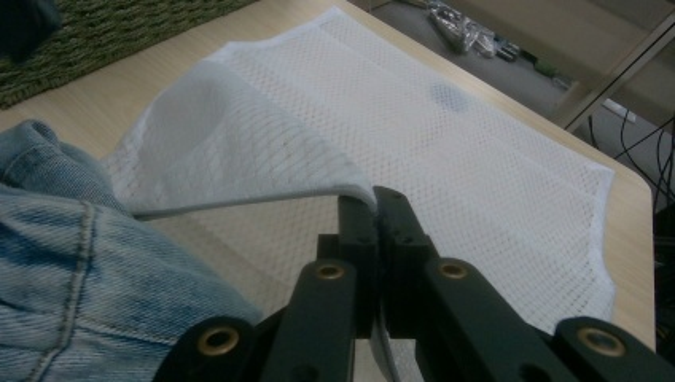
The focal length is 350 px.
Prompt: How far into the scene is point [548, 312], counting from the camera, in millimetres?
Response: Roughly 242 millimetres from the viewpoint.

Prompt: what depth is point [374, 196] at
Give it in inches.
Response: Roughly 4.1 inches.

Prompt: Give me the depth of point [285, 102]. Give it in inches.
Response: I'd estimate 12.2 inches.

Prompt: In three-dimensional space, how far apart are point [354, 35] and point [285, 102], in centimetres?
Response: Straight line: 15.9 centimetres.

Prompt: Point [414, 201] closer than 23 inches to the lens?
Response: yes

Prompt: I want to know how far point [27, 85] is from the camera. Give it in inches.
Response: Close to 9.7 inches.

